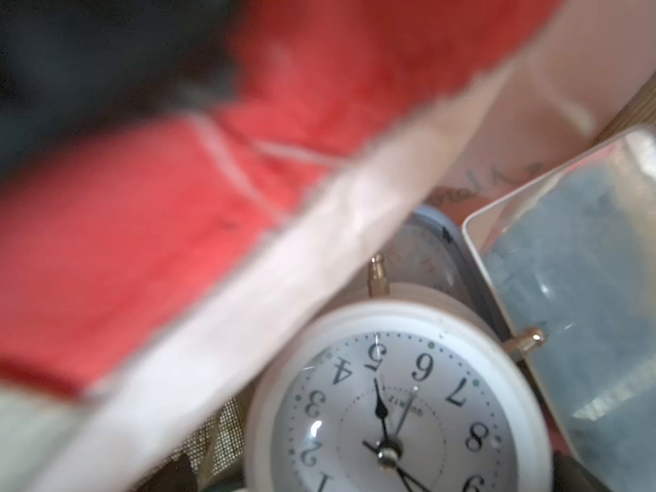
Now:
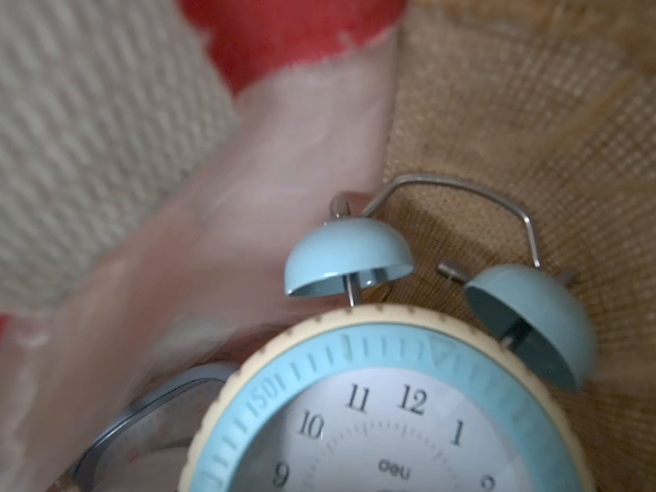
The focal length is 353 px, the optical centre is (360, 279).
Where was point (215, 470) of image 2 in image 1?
moved
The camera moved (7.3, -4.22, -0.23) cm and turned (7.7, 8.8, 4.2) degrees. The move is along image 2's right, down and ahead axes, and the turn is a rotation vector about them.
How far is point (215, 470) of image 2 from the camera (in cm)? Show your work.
In image 1: it moved, so can't triangulate
Depth ≈ 6.5 cm
